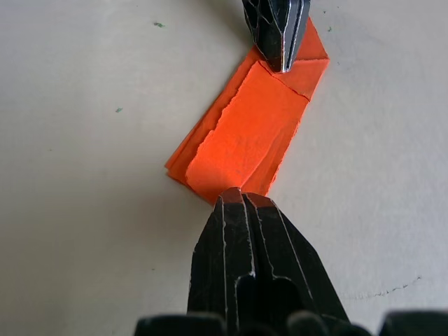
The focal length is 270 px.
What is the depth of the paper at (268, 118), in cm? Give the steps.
Actual size ≈ 4.0 cm
Opposite edges: (225, 87), (293, 137)
Apparent size = √((293 − 225)² + (137 − 87)²) = 84 px
Distance from the camera = focal length × actual size ÷ apparent size = 270 × 4.0 ÷ 84 = 12.9 cm
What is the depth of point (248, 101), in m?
0.130
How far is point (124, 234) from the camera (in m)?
0.094
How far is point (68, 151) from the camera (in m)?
0.098
